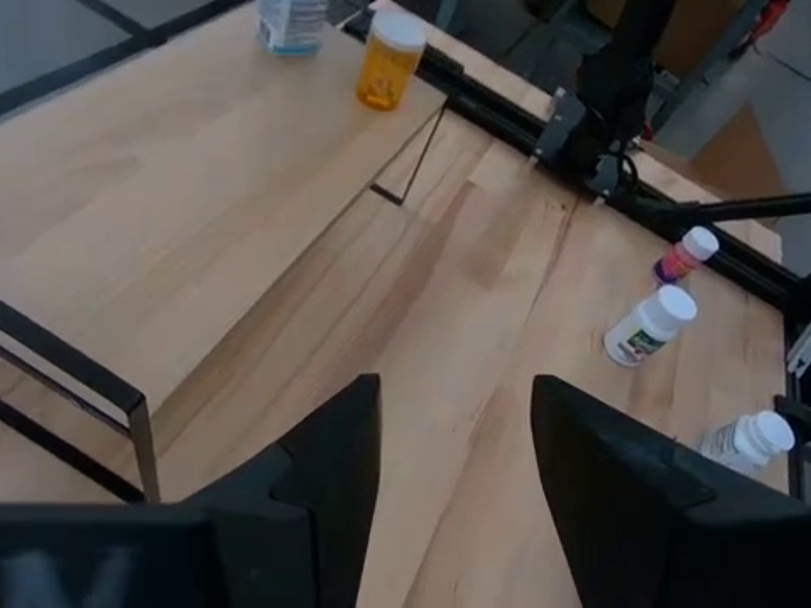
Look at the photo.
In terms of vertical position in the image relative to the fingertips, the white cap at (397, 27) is further up.
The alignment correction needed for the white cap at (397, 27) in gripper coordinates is 2.4cm to the left and 11.6cm up.
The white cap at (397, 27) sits 42.5cm from the camera.
